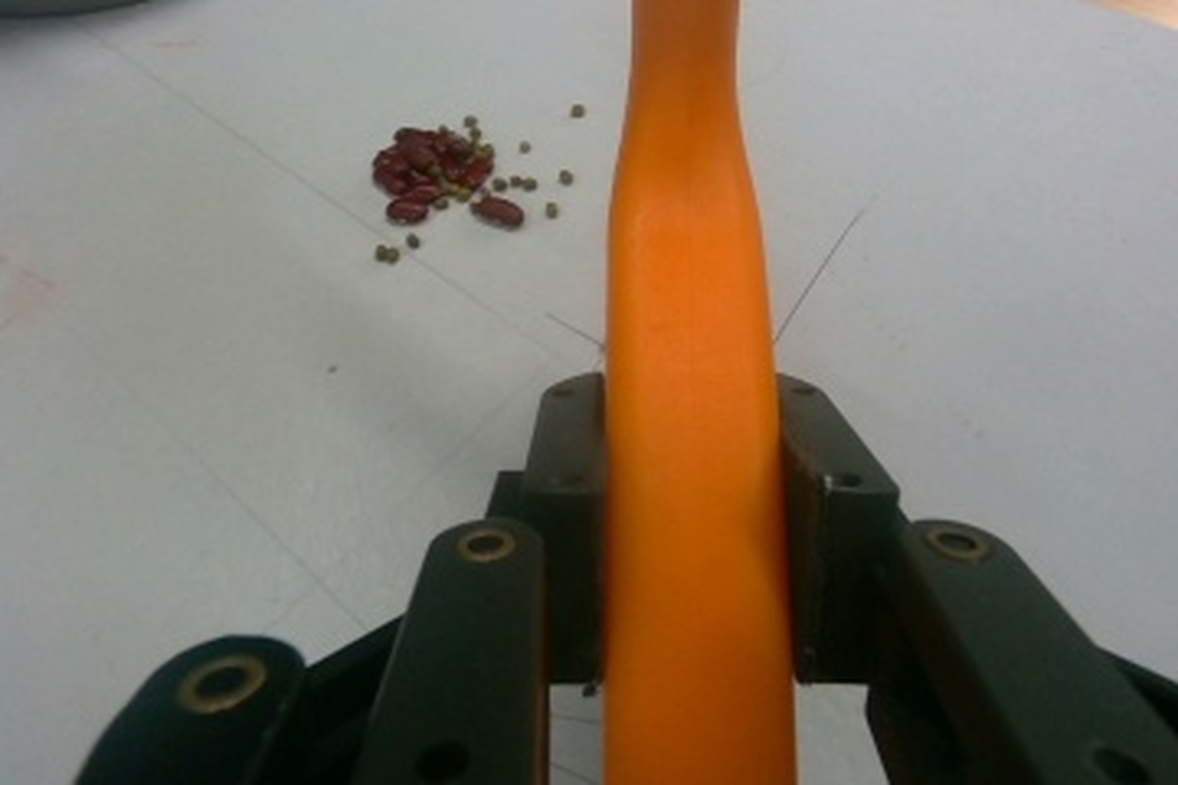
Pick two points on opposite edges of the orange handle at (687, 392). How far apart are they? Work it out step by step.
Physical size ≈ 2.1 cm
Edges: (610, 392), (773, 392)
Apparent size = 773 − 610 = 163 px
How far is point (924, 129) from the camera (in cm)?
27.6
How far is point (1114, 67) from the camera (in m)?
0.295
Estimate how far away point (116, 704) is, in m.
0.168
